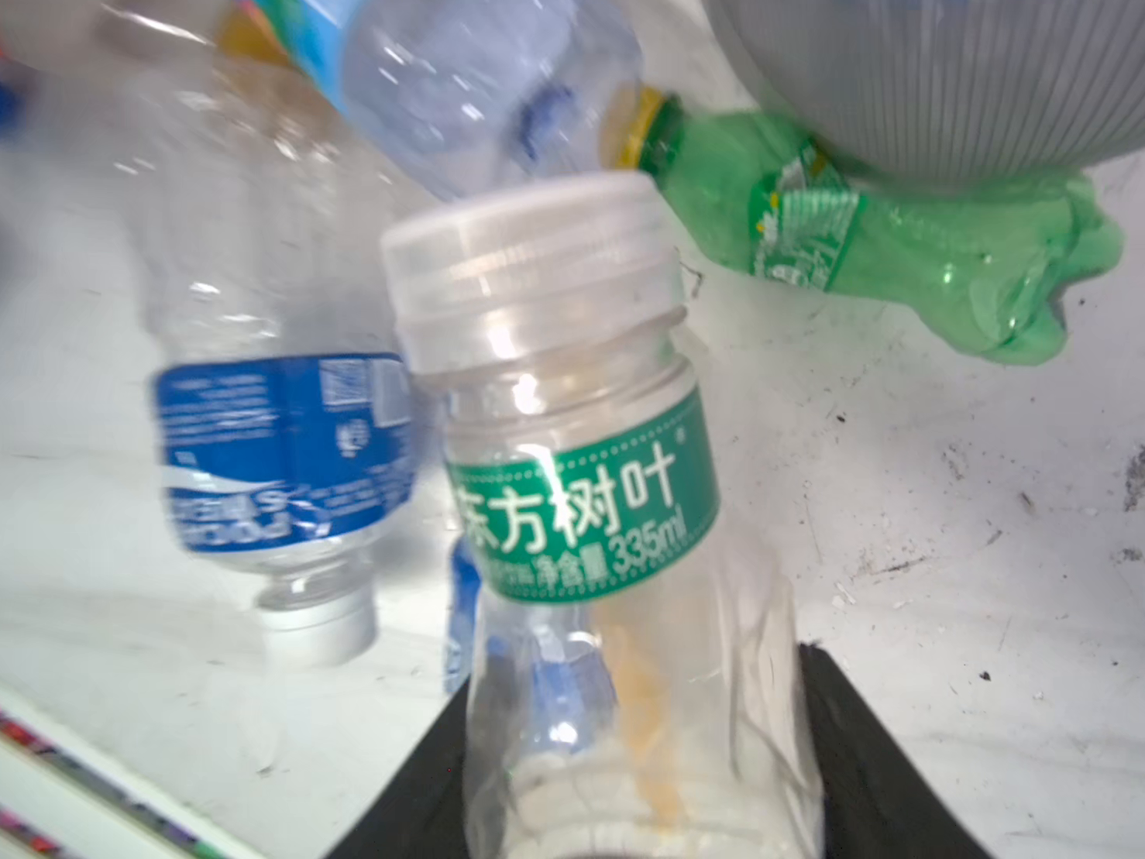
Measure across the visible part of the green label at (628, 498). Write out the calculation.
True span ≈ 3.3 cm
Edges: (473, 545), (714, 473)
Apparent span = √((714 − 473)² + (545 − 473)²) = 252 px
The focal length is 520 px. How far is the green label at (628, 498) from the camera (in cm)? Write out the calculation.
Distance = focal length × true span ÷ apparent span = 520 × 3.3 ÷ 252 = 6.8 cm
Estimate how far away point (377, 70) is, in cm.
11.6
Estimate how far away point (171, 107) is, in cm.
18.5
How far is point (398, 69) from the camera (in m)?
0.117
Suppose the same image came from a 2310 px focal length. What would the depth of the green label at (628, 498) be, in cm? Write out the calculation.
Distance = focal length × true span ÷ apparent span = 2310 × 3.3 ÷ 252 = 30.2 cm
